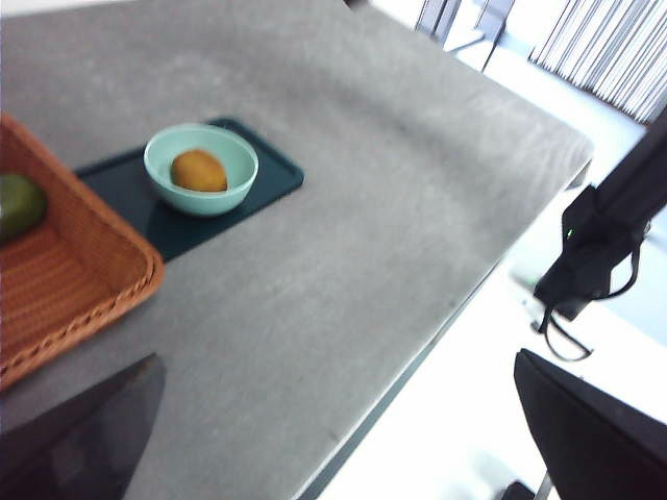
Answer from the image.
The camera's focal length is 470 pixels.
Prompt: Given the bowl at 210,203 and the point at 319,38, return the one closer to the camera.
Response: The bowl at 210,203.

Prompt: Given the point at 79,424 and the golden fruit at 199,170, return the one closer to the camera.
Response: The point at 79,424.

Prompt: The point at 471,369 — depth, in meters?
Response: ~0.496 m.

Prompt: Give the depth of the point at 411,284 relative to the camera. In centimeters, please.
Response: ~55.7 cm.

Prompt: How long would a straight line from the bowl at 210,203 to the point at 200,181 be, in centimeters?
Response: ~2.9 cm.

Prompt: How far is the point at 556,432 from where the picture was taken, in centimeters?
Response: ~10.2 cm.

